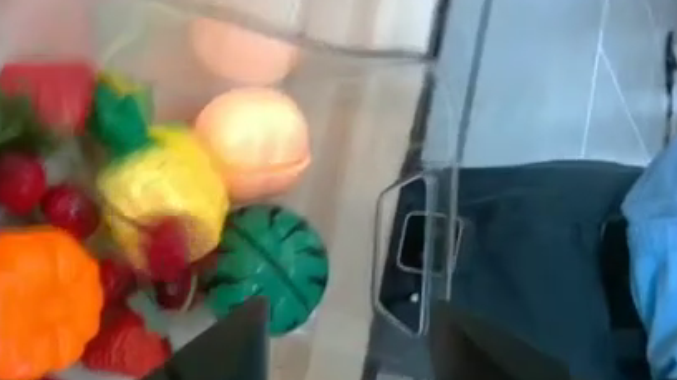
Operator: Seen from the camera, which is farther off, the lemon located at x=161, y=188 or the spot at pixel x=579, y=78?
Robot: the spot at pixel x=579, y=78
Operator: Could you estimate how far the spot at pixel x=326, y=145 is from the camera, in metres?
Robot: 0.340 m
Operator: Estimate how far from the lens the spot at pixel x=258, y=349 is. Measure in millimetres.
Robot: 86 mm
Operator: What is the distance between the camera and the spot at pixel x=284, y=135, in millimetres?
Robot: 245 mm
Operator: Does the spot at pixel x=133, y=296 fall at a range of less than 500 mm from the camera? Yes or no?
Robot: yes
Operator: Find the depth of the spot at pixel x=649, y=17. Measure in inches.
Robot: 153.1 in
